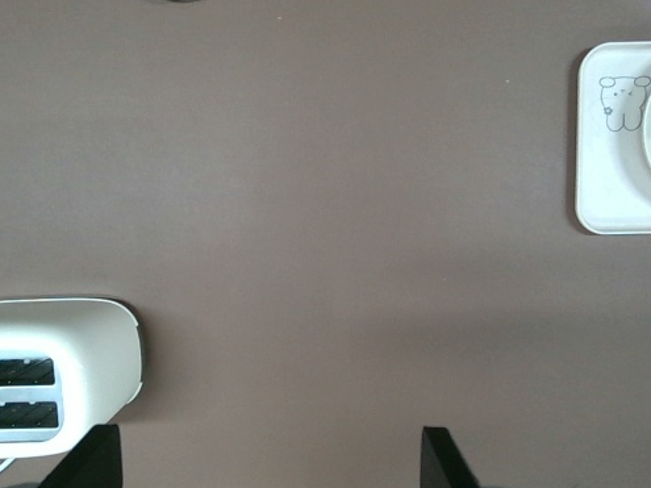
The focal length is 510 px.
Assess if the spot at pixel (608, 66) is at a larger distance from the camera than the white two-slot toaster at (8, 370).
Yes.
Guess how far the spot at pixel (23, 253) is from the lens.
Approx. 60.6cm.
At what distance from the camera does the spot at pixel (384, 203) appear?
Approx. 61.9cm.
how far between the white two-slot toaster at (8, 370) and the spot at pixel (608, 66)
Approx. 73.8cm.
